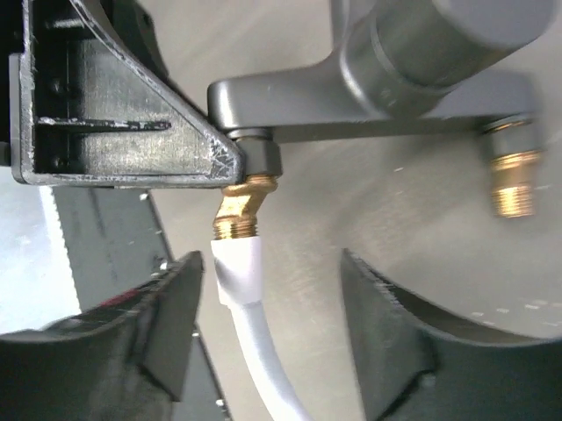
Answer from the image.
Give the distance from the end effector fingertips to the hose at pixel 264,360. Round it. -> Around 4 centimeters.
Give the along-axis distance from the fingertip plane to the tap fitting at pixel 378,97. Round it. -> Around 4 centimeters.
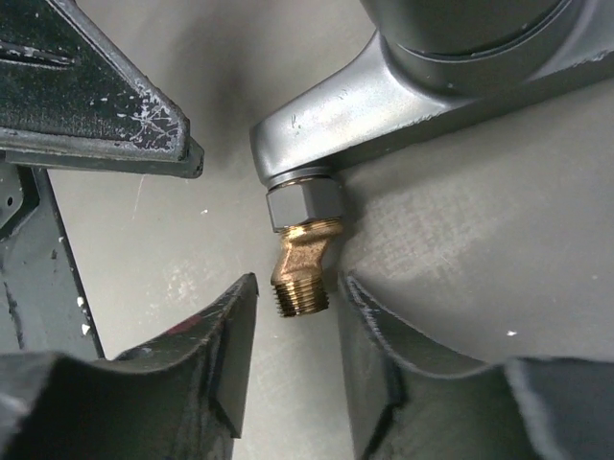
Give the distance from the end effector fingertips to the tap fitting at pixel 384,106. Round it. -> Around 7 centimeters.
